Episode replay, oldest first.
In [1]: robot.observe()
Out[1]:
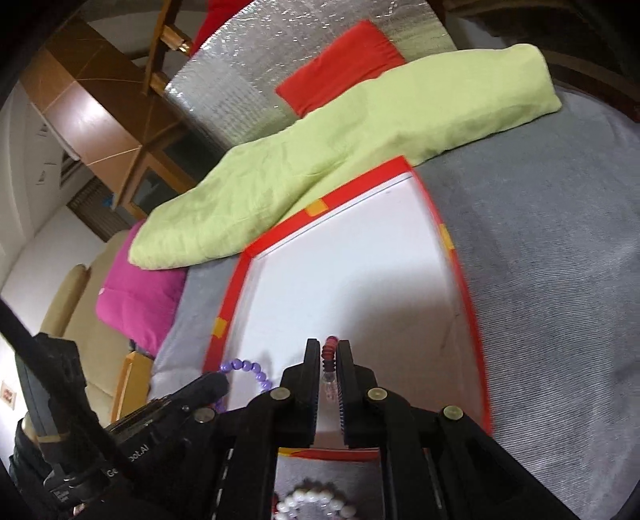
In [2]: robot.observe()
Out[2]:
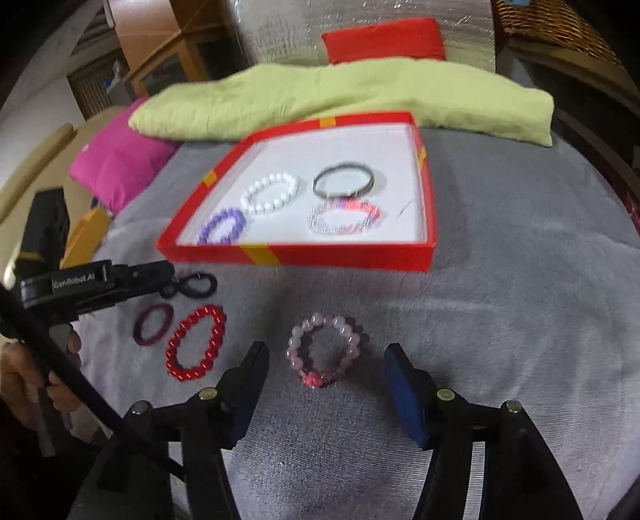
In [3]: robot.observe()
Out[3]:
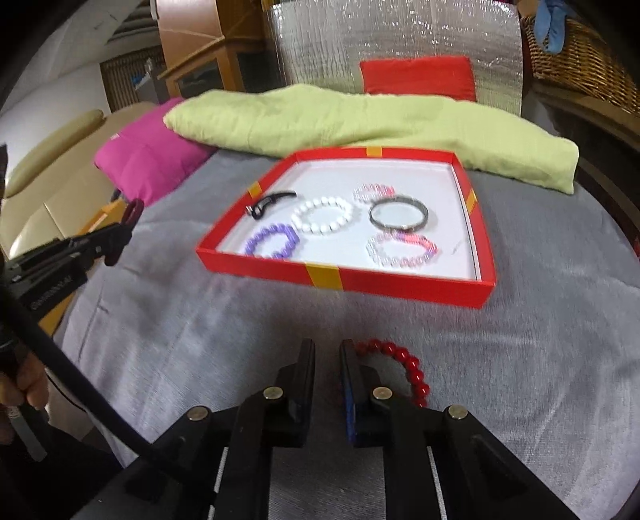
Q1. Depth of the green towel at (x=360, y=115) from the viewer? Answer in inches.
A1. 14.1 in

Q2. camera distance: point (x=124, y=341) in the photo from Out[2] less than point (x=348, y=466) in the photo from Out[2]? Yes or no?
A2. no

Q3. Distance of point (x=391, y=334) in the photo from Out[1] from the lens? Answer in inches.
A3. 6.5 in

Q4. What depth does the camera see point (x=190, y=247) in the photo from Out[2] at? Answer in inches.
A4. 7.9 in

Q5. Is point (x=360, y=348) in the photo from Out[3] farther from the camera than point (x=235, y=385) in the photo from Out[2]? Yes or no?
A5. yes

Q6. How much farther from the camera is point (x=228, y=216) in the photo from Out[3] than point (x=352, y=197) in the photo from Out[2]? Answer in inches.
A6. 1.9 in

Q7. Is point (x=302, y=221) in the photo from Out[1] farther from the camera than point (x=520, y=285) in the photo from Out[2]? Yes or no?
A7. yes

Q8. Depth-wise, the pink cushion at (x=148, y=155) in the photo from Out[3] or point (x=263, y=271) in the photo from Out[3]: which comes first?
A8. point (x=263, y=271) in the photo from Out[3]

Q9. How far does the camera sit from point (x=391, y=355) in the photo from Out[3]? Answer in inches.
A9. 6.0 in

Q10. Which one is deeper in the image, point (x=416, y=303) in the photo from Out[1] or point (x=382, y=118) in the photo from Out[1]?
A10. point (x=382, y=118) in the photo from Out[1]

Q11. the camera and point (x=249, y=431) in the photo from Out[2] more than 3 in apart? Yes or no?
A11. yes

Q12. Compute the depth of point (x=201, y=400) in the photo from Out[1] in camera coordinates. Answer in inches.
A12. 5.6 in

